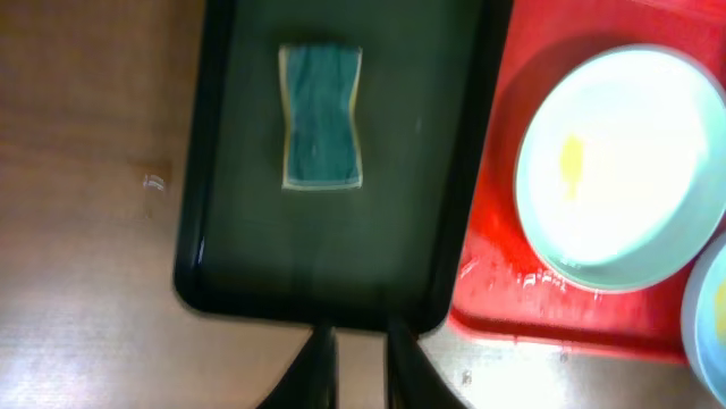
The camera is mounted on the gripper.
Measured from the camera's view, what's the offset of the red tray at pixel (515,305) from the sponge at pixel (319,66) in left/right, up/down and forward/back? (Unit: centimetres)

Right 15.7 cm, down 17.4 cm, forward 7.3 cm

Answer right or left: which side of the gripper is the dark green tray at pixel (336,257) on in the image?

Left

On the screen, to get to the dark green tray at pixel (336,257), which vertical direction does the sponge need to take?

Down

